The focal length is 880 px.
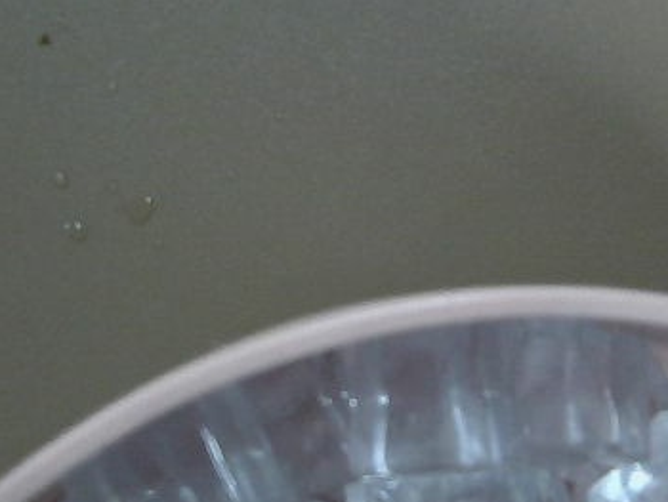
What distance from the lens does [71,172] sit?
193 millimetres

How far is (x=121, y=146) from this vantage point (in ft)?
0.633

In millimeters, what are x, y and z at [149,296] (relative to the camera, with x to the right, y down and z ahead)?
(-41, 10, 198)

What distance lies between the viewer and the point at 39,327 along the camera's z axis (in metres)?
0.197

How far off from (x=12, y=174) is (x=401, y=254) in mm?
87

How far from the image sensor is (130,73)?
0.191 m

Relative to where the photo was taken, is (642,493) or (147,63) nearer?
(642,493)

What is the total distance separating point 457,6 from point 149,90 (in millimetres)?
69

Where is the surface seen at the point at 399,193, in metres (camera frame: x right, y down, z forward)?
(0.015, -0.013, 0.200)

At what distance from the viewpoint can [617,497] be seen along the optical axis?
0.148 meters

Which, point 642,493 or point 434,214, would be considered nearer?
point 642,493

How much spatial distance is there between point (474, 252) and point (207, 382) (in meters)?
0.087

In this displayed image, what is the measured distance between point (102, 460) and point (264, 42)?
9.8 centimetres

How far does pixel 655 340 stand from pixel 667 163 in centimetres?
7.7

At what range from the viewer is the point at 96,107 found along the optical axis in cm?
19.1

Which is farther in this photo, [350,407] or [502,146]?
[502,146]

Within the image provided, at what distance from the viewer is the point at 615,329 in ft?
0.448

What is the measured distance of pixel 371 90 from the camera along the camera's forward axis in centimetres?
19.6

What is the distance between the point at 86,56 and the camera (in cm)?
19.0

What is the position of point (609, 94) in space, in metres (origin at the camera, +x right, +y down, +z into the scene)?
(0.063, -0.036, 0.200)
